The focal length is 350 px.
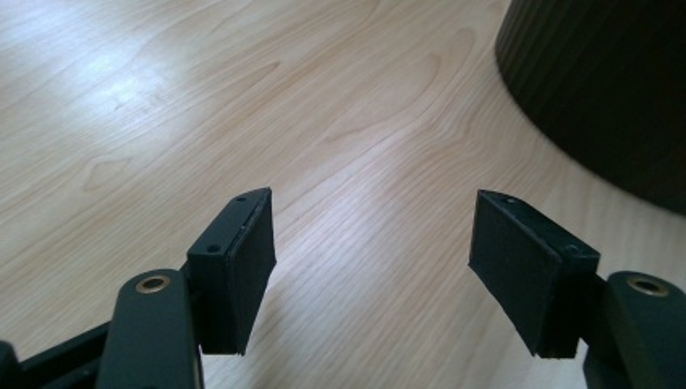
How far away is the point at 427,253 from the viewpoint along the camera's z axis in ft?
0.462

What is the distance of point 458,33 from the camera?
0.228m

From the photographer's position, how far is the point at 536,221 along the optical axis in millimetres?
81

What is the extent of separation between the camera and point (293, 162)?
0.158 m

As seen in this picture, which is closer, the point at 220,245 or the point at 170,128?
the point at 220,245

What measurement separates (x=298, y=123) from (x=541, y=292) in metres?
0.130

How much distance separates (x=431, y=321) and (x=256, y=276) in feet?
0.239

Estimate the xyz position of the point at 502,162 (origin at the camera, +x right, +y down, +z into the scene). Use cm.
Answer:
(7.8, -1.5, 17.0)

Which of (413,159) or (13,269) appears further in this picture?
(413,159)

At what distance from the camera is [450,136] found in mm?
176

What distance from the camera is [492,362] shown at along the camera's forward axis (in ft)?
0.395

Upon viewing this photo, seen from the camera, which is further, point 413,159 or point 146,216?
point 413,159

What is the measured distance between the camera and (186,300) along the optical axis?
2.44 inches

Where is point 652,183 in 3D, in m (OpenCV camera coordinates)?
(0.138, -0.005, 0.155)

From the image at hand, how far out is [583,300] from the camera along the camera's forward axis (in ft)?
0.224

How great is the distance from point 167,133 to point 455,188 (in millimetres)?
134

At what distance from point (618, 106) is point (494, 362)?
118mm

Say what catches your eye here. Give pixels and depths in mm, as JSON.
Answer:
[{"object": "bin", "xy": [607, 89], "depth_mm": 148}]
